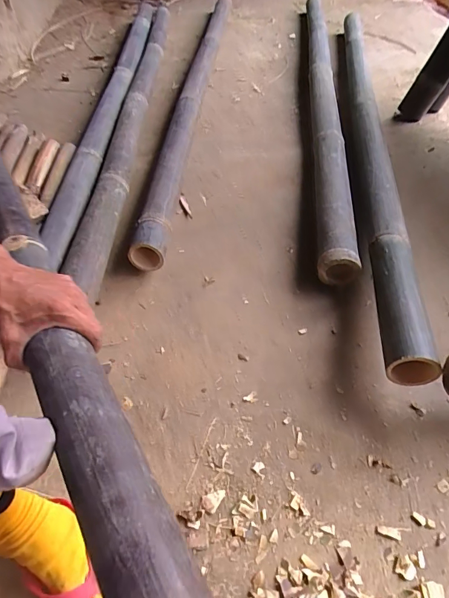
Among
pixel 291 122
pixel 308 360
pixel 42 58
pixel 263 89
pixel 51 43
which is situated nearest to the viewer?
pixel 308 360

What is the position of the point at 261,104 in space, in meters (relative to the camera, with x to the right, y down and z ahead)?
(0.104, -0.546, 1.128)

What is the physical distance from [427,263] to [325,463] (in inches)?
16.26

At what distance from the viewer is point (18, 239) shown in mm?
511

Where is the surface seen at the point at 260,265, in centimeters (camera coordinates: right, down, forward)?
(6.7, -6.2, 74.8)

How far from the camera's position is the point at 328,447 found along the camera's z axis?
536 millimetres

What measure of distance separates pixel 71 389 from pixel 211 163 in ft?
2.404

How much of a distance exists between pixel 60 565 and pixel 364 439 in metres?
0.394

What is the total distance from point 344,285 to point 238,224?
0.277 meters

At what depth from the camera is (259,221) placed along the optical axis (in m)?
0.837

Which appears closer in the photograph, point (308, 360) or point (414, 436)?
point (414, 436)

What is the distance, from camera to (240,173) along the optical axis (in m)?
0.922

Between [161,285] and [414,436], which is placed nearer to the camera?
[414,436]

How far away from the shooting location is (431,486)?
500 mm

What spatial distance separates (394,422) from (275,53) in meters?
1.199

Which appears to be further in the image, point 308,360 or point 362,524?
point 308,360

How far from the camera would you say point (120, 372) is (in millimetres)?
623

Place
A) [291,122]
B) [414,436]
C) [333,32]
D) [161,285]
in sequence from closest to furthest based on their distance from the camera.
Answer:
[414,436] → [161,285] → [291,122] → [333,32]

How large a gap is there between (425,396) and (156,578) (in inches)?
18.47

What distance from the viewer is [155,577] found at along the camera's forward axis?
236mm

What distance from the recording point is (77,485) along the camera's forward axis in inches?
11.35

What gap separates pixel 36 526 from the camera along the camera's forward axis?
0.418 m

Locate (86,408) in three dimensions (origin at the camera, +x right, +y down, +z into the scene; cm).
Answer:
(-11.4, 9.0, 32.5)
